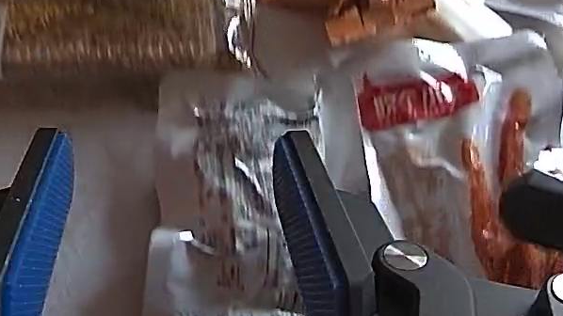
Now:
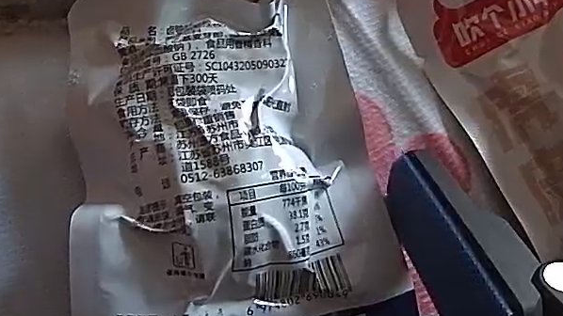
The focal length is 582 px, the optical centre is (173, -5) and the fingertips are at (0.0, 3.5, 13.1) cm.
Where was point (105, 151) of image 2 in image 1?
[181, 191]
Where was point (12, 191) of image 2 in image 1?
[95, 228]
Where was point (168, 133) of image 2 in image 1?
[229, 182]
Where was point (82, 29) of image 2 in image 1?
[170, 100]
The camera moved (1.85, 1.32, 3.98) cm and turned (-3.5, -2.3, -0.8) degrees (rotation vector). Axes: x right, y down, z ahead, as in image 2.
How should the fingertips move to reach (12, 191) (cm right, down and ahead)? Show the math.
Match in image 1: (95, 228)
Lens distortion: large, but it mostly cancels out here
Corrected for the turn = (95, 228) rotated by (3.5, 2.3, 0.8) degrees = (117, 186)
Shift in x = 117 - 12 = 105 px
Pixels from centre = 117 - 173 = -56 px
Depth = (focal length * move right - pixels from centre * move ahead) / shift = (582 * 1.85 - (-56) * 3.98) / 105 = (1076.7 - (-222.88)) / 105 = 1299.58 / 105 = 12.4 cm
Right of the camera ≈ -3.7 cm
Down from the camera ≈ 4.5 cm
Offset = (right, down, depth) - fingertips = (-3.7, 4.5, 12.4) - (0.0, 3.5, 13.1) = (-3.7, 1.0, -0.7) cm
If I closed now, would that point be between the fingertips? maybe
